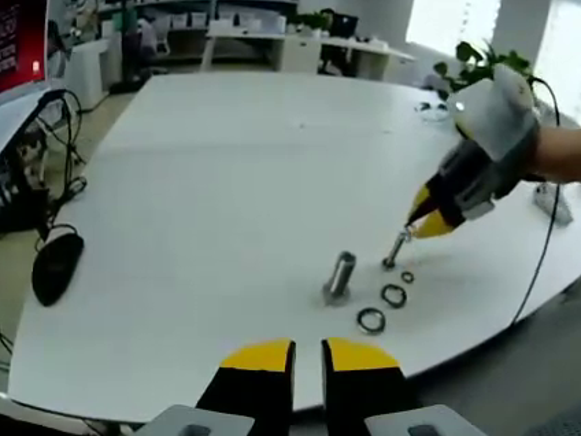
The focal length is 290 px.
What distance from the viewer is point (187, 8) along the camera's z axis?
3.93 metres

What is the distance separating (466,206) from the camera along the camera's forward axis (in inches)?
10.02

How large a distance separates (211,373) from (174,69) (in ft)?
14.69

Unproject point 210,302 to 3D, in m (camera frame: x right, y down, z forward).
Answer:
(-0.091, 0.095, 0.310)

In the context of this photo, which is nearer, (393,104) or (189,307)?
(189,307)

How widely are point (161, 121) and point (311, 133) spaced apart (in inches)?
15.24

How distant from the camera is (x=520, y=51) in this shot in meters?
2.19

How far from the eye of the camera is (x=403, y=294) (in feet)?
1.11

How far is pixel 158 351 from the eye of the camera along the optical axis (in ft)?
0.84

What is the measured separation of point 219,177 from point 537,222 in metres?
0.71

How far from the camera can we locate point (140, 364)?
241 mm

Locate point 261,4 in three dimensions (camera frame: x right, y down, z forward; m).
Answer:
(-0.571, -3.791, 4.160)

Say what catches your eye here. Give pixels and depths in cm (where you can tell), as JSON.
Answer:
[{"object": "stud", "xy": [340, 274], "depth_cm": 30.2}, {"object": "cable", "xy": [546, 244]}]

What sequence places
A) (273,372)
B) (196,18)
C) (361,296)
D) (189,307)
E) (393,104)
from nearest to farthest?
(273,372) → (189,307) → (361,296) → (393,104) → (196,18)

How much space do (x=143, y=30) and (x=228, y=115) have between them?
3892 mm

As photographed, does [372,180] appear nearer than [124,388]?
No

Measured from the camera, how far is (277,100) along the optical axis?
842 mm

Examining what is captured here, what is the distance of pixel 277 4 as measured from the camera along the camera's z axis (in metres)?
4.19
